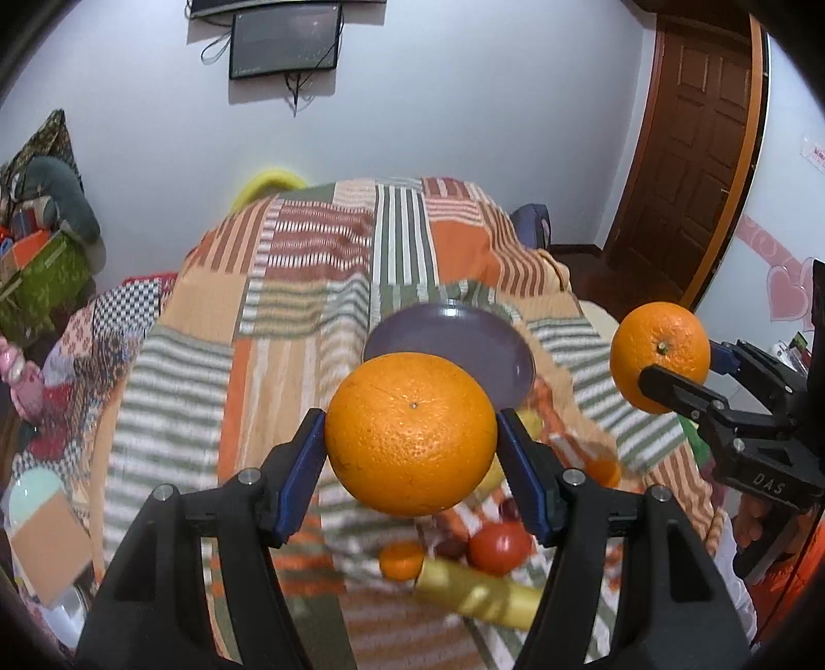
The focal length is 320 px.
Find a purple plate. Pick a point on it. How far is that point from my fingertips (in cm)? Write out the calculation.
Where the fingertips would meet: at (413, 415), depth ≈ 13.1 cm
Purple plate: at (464, 333), depth ≈ 39.5 cm
Ahead = object depth − fingertip depth = 39.5 − 13.1 = 26.4 cm
Right of the fingertips ≈ 6.4 cm
Down from the fingertips ≈ -3.4 cm
Straight-line distance = √(ahead² + right² + down²) = √(26.4² + 6.4² + (-3.4)²) = 27.4 cm
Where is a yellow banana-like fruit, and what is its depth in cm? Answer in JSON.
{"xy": [480, 598], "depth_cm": 15.0}
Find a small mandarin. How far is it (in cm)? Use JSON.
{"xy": [401, 559], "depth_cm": 17.8}
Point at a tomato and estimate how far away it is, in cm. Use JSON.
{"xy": [499, 548], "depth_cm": 17.8}
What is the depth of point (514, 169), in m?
1.435
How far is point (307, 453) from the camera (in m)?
0.088
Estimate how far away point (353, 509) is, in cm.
22.9
